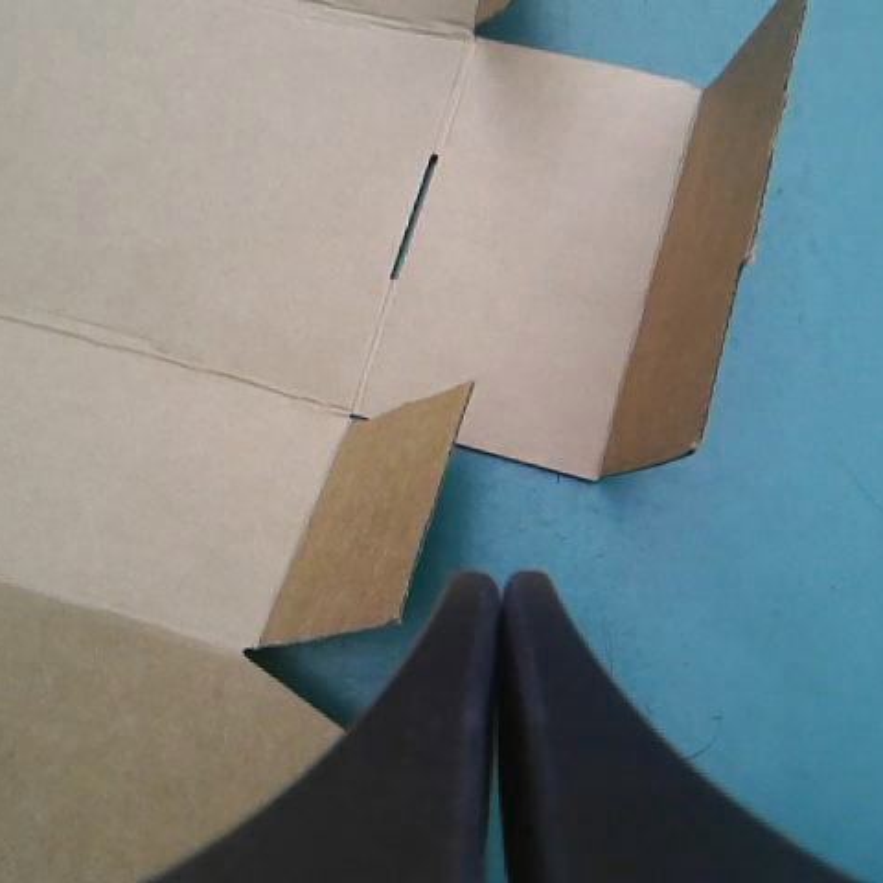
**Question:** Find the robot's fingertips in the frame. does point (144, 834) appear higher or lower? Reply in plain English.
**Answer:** Point (144, 834) is lower in the frame.

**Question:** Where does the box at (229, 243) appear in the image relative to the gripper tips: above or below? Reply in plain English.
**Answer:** The box at (229, 243) appears above the gripper tips in the image.

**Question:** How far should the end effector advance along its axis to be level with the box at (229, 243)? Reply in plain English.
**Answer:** Along the tool axis, the box at (229, 243) sits beyond the tool tip by 0.282 m.

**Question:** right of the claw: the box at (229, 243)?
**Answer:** No

